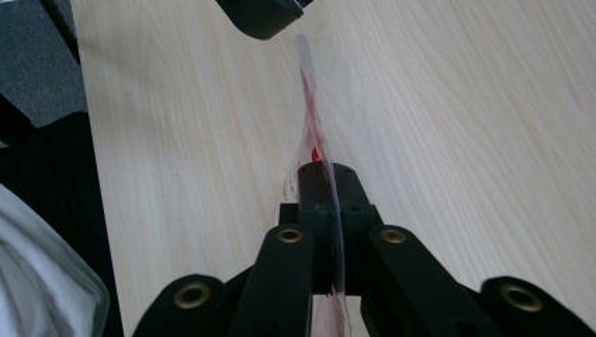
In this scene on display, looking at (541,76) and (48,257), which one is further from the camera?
(541,76)

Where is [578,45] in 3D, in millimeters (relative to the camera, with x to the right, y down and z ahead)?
(315, -138, 341)

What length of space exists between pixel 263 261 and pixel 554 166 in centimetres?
35.6

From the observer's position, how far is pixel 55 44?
37.99 inches

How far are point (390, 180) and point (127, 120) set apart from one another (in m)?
0.254

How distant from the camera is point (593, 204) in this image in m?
0.294

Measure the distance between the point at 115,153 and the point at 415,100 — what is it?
293 mm

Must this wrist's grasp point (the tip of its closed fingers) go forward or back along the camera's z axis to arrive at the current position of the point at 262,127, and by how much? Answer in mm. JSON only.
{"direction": "forward", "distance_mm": 181}

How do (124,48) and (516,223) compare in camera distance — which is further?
(124,48)

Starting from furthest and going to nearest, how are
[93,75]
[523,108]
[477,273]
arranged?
[523,108]
[93,75]
[477,273]

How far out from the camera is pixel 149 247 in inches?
10.21

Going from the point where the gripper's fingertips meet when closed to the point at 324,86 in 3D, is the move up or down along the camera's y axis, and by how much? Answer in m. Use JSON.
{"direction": "up", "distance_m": 0.089}

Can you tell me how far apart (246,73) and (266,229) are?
6.13 inches

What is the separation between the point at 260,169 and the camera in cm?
28.2

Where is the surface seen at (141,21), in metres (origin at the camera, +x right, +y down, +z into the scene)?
(-0.162, -0.152, 0.315)

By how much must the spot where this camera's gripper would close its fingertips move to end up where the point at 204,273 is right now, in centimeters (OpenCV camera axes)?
(-8.7, 8.2, 14.5)

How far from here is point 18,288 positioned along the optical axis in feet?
0.858

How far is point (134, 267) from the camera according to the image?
255 mm

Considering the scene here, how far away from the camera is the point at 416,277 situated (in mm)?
59

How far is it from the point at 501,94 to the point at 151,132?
356 mm

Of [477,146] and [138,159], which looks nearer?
[138,159]

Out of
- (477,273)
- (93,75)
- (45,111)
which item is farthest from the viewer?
(45,111)

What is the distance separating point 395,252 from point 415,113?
270 millimetres

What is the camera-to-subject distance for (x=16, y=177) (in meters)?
0.327

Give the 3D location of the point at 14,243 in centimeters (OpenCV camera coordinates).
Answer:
(-25.8, 6.9, 27.7)

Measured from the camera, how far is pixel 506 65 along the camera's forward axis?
0.329m

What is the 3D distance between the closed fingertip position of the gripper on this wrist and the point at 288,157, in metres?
0.176
